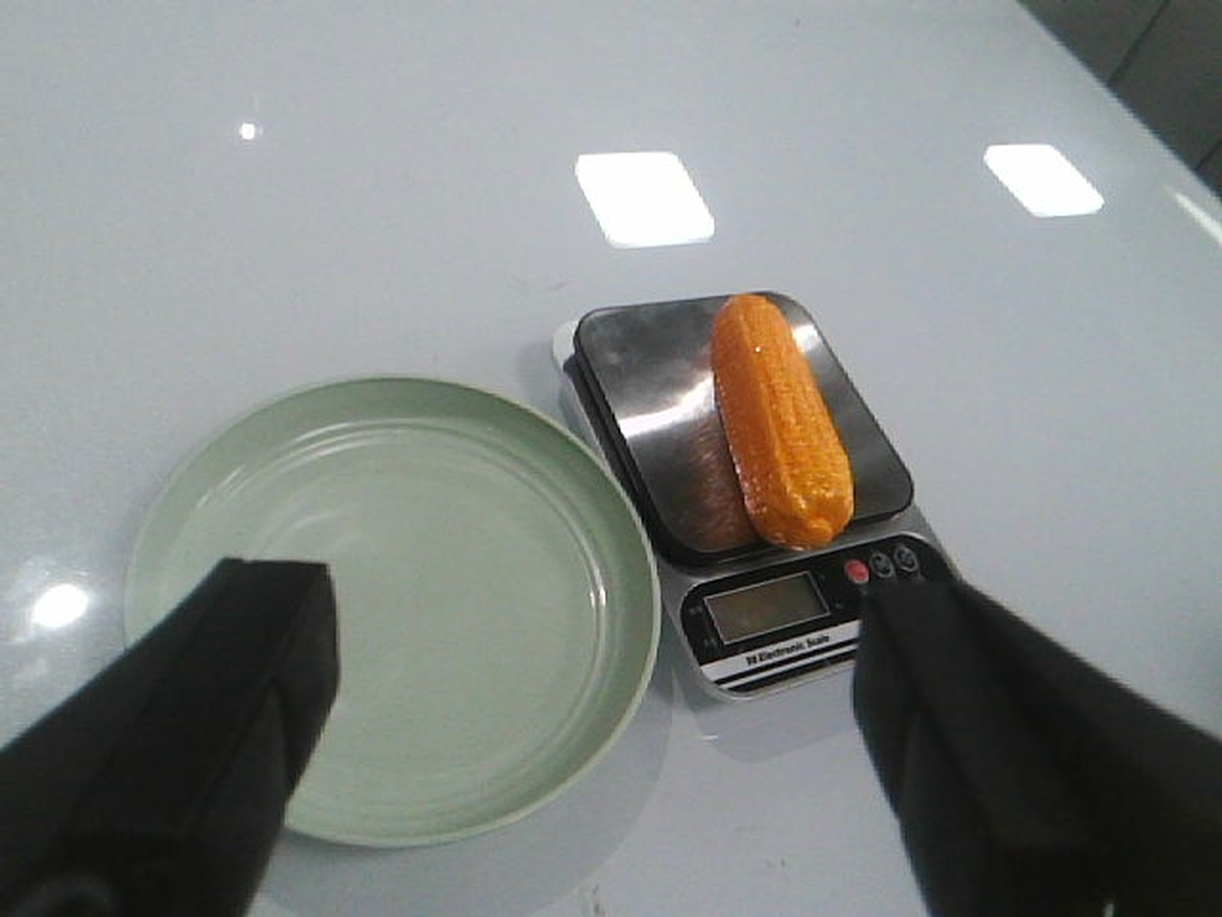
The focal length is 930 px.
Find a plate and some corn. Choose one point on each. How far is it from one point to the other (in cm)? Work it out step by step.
Plate: at (489, 558), depth ~ 39.3 cm
Corn: at (791, 459), depth ~ 38.1 cm
Difference in the image plane ~ 13.1 cm
Depth difference = 39.3 - 38.1 = 1.2 cm
Total distance = sqrt(difference in the image plane**2 + depth difference**2) = sqrt(13.1**2 + 1.2**2) = 13.2 cm
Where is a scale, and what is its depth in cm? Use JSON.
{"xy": [766, 616], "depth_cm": 39.5}
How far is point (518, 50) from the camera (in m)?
0.650
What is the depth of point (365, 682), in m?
0.348
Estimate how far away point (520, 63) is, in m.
0.641
